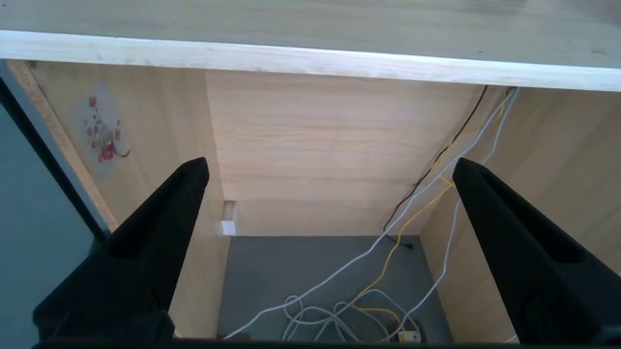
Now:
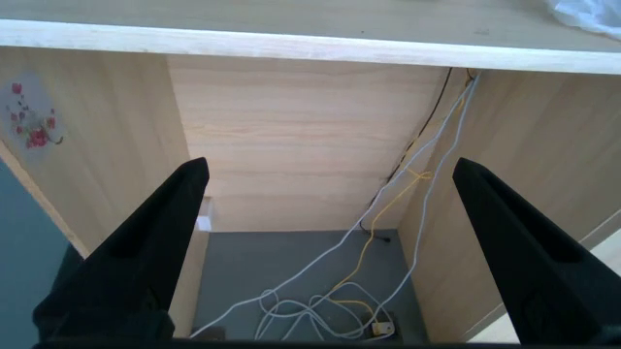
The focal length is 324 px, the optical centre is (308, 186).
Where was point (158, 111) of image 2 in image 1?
[197, 117]
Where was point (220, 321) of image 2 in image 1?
[247, 328]
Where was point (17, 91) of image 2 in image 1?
[93, 104]
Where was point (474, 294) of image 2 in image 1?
hidden
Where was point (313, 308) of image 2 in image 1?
[338, 315]
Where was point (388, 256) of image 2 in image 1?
[412, 263]
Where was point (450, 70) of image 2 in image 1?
hidden
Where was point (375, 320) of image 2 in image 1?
[402, 329]
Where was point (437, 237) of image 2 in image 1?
[466, 245]
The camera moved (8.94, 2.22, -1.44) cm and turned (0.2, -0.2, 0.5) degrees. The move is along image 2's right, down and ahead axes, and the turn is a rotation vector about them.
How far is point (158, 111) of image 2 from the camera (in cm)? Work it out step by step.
In image 1: (197, 117)
Lens distortion: small
Without the rotation = (197, 117) rotated by (-0.2, 0.2, -0.5) degrees = (198, 119)
Shift in x = 198 - 158 = 40 px
Pixels from centre = 198 - 308 = -110 px
Depth = (focal length * move right - pixels from centre * move ahead) / shift = (324 * 8.94 - (-110) * (-1.44)) / 40 = (2896.56 - 158.4) / 40 = 2738.16 / 40 = 68.5 cm
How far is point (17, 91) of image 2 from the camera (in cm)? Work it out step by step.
In image 1: (93, 104)
Lens distortion: small
Without the rotation = (93, 104) rotated by (-0.2, 0.2, -0.5) degrees = (94, 107)
Shift in x = 94 - 17 = 77 px
Pixels from centre = 94 - 308 = -214 px
Depth = (focal length * move right - pixels from centre * move ahead) / shift = (324 * 8.94 - (-214) * (-1.44)) / 77 = (2896.56 - 308.16) / 77 = 2588.4 / 77 = 33.6 cm
